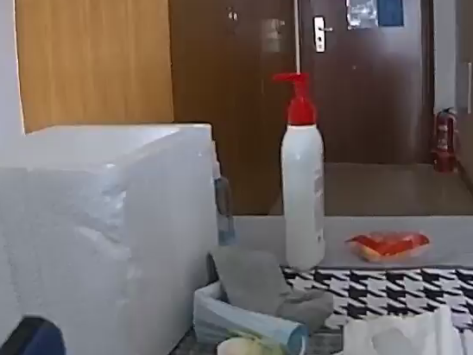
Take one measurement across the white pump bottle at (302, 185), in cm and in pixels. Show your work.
Real size ≈ 19.9 cm
Endpoints: (297, 72), (307, 267)
Apparent size = √((307 - 297)² + (267 - 72)²) = 195 px
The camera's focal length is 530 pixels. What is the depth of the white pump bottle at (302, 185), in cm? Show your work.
Depth = focal length × real size / apparent size = 530 × 19.9 / 195 = 54.1 cm
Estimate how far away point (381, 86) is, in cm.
394.8
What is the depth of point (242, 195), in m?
2.470
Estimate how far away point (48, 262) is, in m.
0.341
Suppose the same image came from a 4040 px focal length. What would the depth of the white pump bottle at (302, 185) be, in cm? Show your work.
Depth = focal length × real size / apparent size = 4040 × 19.9 / 195 = 412.3 cm
